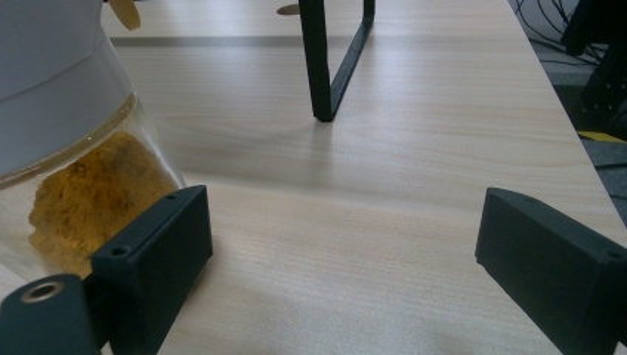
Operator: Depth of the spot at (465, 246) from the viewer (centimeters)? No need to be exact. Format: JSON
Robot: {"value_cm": 11}
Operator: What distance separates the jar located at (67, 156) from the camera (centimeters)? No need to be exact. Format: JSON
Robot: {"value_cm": 6}
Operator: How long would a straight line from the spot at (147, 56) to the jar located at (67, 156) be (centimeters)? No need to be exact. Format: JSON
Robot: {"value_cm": 25}
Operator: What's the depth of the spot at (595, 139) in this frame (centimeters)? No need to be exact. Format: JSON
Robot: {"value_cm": 77}
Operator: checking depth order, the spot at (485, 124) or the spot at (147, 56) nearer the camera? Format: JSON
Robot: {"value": "spot at (485, 124)"}
